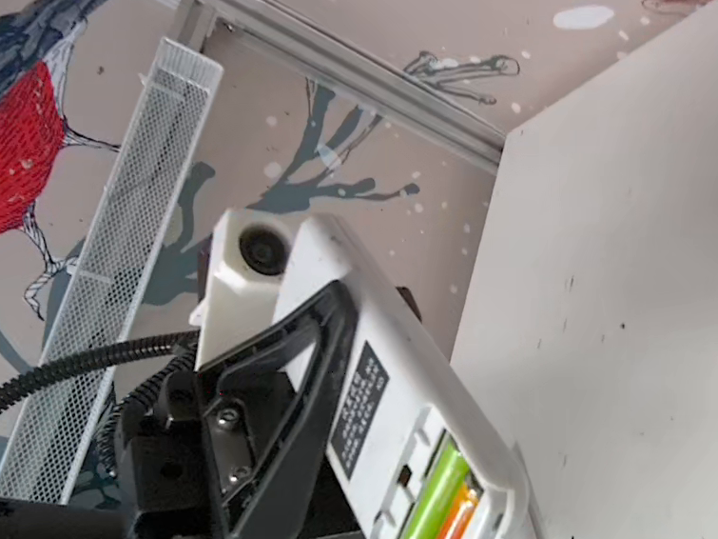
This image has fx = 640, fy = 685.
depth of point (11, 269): 74.2 cm.
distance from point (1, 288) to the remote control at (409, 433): 65.9 cm.
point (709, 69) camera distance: 45.0 cm.
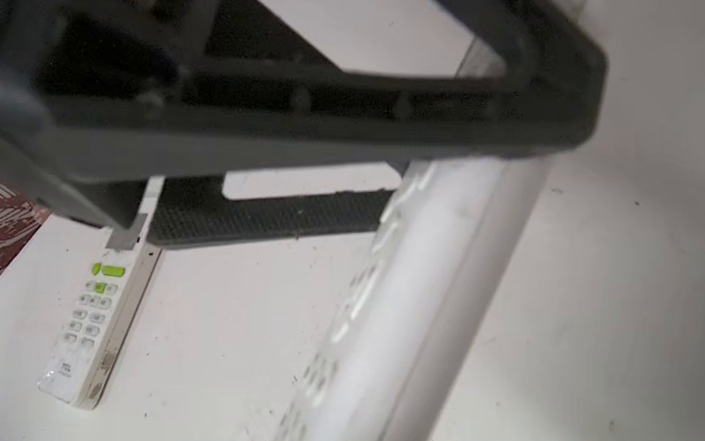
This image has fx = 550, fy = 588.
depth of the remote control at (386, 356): 8.7 cm.
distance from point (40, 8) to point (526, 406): 18.9 cm.
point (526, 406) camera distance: 19.9 cm.
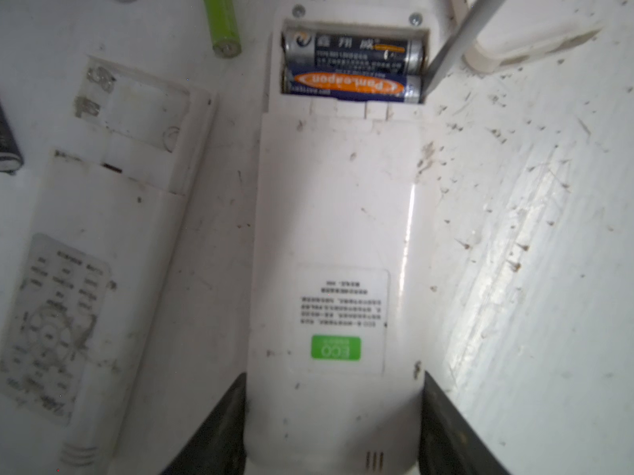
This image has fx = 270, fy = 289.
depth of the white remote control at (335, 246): 7.7 cm.
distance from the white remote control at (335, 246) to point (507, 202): 6.0 cm.
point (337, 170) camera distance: 7.7 cm.
